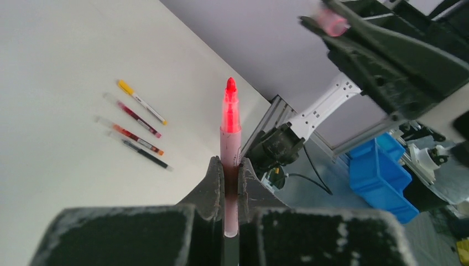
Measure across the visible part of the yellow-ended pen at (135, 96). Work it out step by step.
Real size ≈ 14.1 cm
Endpoints: (118, 81), (166, 123)
Size in pixels = √((166 − 118)² + (123 − 81)²) = 64 px
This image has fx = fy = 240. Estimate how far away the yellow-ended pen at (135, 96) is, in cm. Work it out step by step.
Distance = focal length × real size / size in pixels = 240 × 14.1 / 64 = 52.9 cm
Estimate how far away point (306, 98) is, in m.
0.83
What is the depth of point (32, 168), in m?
0.38
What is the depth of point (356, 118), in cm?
78.3
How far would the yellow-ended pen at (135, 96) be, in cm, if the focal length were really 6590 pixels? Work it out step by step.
Distance = focal length × real size / size in pixels = 6590 × 14.1 / 64 = 1451.9 cm
